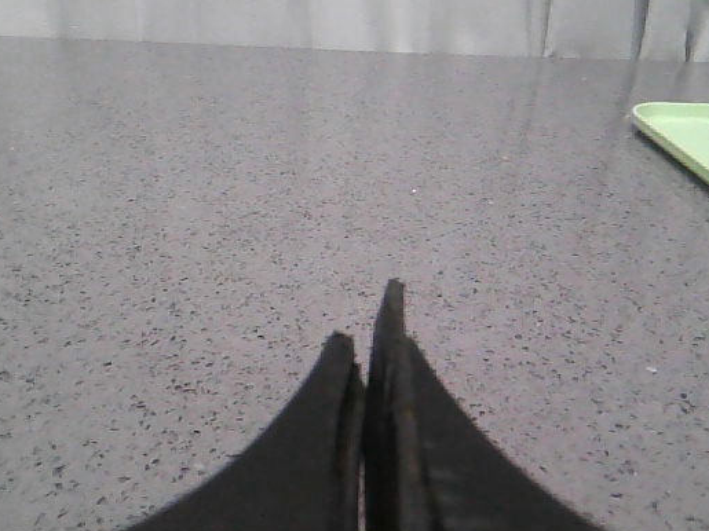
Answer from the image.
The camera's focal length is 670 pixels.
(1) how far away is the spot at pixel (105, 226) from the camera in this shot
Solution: Approximately 340mm.
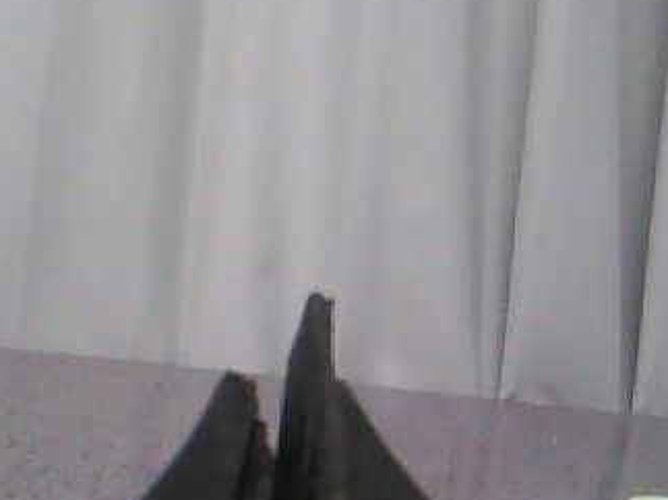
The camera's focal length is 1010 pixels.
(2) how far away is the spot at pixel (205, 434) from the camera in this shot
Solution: Approximately 102mm.
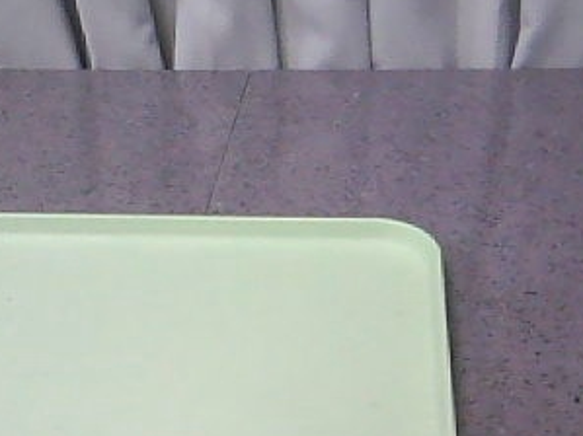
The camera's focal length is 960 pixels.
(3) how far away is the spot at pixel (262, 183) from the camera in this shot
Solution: Approximately 584mm.
